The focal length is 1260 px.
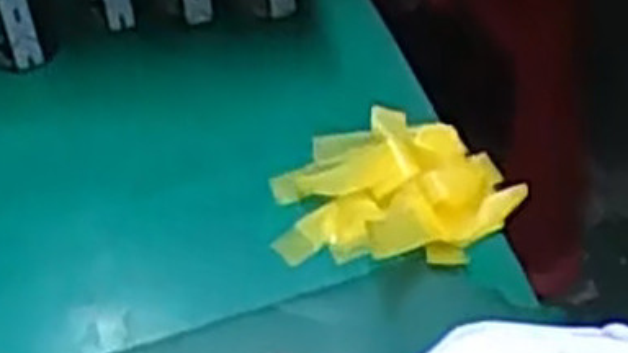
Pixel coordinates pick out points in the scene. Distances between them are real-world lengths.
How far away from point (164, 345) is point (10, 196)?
104 mm

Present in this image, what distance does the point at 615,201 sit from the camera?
56.94 inches

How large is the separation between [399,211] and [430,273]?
27mm

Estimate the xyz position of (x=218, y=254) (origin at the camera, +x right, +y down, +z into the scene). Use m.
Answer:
(-0.037, 0.030, 0.494)

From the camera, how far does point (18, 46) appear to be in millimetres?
558

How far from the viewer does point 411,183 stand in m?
0.494

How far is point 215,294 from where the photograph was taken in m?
0.483

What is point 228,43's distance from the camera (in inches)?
22.91

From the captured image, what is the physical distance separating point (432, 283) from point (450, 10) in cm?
70.0

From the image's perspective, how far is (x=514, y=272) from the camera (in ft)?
1.579

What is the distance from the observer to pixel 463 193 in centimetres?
49.6

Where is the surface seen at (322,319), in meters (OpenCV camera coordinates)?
(0.004, 0.054, 0.471)

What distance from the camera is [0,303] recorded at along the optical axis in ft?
1.595

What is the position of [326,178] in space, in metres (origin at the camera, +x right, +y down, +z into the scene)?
(0.005, 0.001, 0.512)

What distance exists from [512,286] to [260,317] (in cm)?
9.6

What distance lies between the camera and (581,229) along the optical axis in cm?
143.9
